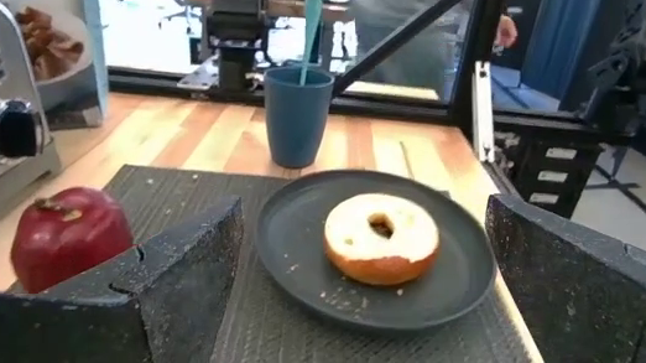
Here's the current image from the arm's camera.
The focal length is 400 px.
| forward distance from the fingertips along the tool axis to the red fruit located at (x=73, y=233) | 9.7cm |
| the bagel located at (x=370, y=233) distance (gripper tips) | 22.2cm |
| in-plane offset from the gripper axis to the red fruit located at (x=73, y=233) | left 15.5cm, down 6.9cm |
